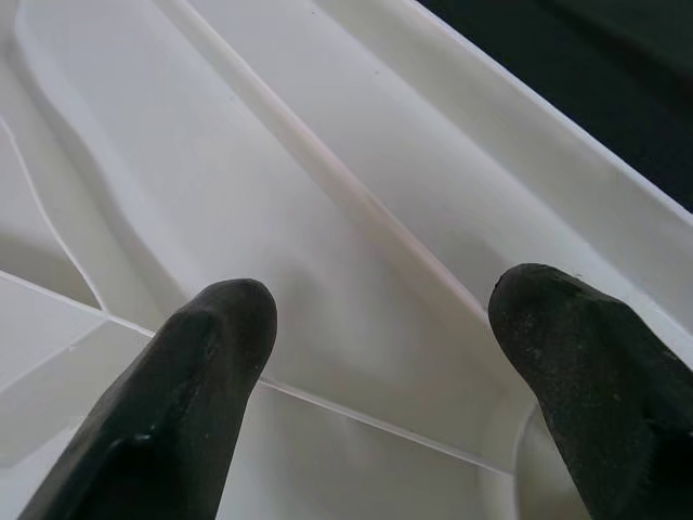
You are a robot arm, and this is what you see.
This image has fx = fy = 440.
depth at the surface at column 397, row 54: 14.7 cm
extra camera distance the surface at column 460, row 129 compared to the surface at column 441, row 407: 2.7 cm
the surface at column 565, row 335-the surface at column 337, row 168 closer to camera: the surface at column 565, row 335
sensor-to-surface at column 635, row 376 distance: 6.0 cm
